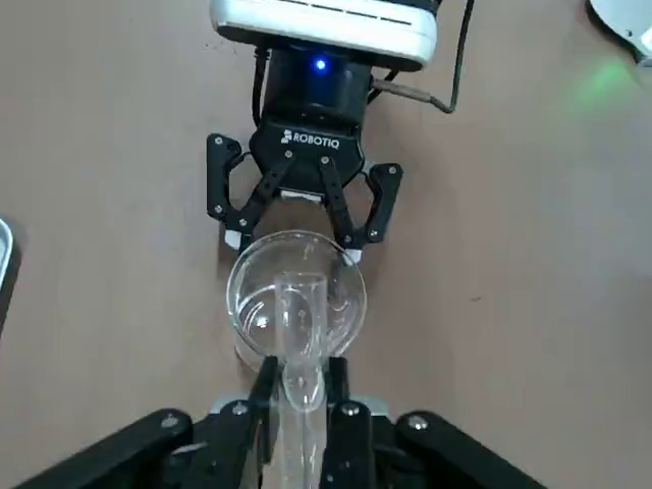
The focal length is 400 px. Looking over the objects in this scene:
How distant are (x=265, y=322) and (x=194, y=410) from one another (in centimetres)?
9.2

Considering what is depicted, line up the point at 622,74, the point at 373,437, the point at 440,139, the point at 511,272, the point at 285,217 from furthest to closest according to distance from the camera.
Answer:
1. the point at 622,74
2. the point at 440,139
3. the point at 511,272
4. the point at 285,217
5. the point at 373,437

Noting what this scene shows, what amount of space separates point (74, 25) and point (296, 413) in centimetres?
41.6

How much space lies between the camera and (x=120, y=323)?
0.909 ft

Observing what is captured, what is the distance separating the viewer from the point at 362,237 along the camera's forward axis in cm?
27.9

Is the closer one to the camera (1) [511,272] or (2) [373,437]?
(2) [373,437]

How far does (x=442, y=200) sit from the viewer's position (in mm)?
387

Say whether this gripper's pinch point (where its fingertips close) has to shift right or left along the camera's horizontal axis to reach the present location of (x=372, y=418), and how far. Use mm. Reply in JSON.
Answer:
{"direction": "right", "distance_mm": 20}

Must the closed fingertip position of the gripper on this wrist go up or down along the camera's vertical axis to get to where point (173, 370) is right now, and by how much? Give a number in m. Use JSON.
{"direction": "down", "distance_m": 0.033}

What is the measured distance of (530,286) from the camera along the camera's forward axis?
371 millimetres

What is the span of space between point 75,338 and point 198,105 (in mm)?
223

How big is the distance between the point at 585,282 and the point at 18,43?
1.872 ft

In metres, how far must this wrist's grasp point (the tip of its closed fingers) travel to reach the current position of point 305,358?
0.015

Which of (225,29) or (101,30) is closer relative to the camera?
(225,29)

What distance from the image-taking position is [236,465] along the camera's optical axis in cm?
8.2

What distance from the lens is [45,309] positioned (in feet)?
0.885

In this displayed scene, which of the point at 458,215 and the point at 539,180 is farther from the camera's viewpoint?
the point at 539,180

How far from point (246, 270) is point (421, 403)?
0.583ft

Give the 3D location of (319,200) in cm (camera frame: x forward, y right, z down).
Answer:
(27.8, -0.6, -3.5)

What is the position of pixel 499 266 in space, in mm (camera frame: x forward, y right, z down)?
(372, 162, 15)

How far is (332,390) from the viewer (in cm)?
12.2

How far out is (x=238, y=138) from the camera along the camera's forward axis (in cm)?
36.1

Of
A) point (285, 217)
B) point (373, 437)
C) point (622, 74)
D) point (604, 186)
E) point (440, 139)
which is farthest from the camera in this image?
point (622, 74)

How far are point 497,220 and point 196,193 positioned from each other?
0.287 m

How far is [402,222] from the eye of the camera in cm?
36.6

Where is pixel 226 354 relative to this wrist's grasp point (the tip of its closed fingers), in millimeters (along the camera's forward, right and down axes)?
(130, -65, 25)

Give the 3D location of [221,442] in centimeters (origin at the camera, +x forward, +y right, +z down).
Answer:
(9.0, -2.4, 4.4)
